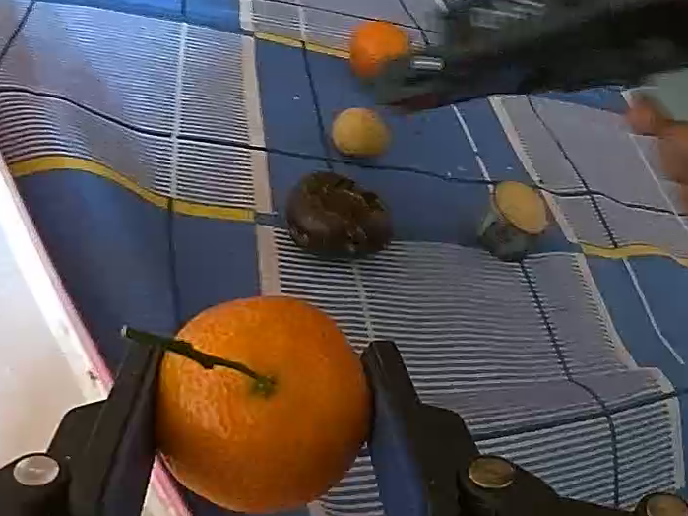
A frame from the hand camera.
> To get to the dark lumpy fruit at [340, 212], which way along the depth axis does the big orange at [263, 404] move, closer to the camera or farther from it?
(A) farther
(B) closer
A
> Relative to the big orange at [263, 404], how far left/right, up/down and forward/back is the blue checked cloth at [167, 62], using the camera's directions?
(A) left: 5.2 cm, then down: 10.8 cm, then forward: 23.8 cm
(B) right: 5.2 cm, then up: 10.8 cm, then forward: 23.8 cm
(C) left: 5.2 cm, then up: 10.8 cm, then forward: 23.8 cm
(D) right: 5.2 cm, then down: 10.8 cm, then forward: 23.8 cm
C
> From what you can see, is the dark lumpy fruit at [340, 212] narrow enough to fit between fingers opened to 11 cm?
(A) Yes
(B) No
A
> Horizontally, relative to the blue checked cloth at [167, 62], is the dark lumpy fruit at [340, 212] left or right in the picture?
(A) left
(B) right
B
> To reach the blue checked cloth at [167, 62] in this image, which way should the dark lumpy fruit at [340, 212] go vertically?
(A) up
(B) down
A
